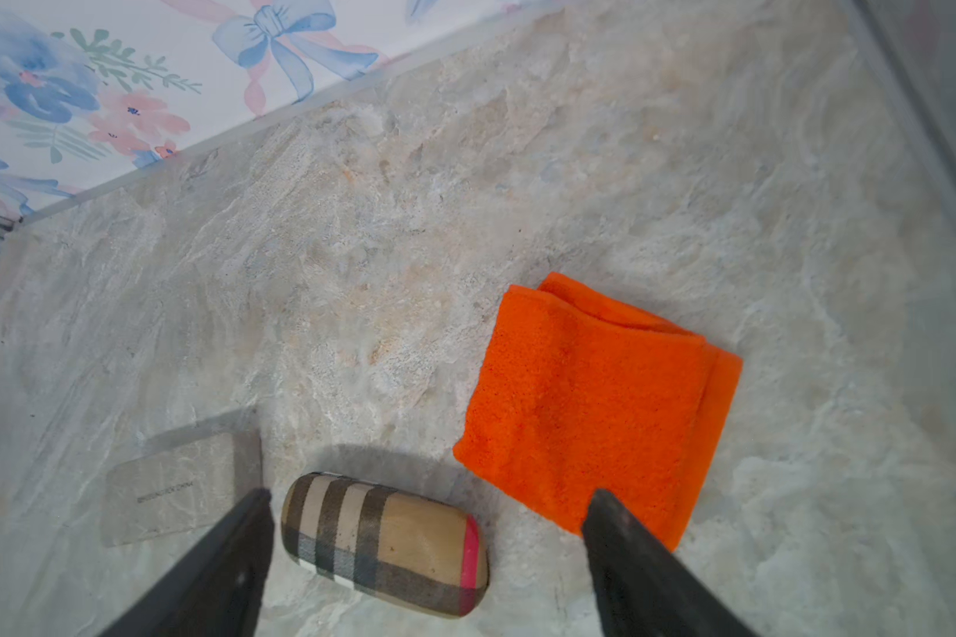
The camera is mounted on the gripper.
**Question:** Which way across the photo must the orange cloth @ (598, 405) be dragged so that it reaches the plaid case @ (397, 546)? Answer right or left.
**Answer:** left

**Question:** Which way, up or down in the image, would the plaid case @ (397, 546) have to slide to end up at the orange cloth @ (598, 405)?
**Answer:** up

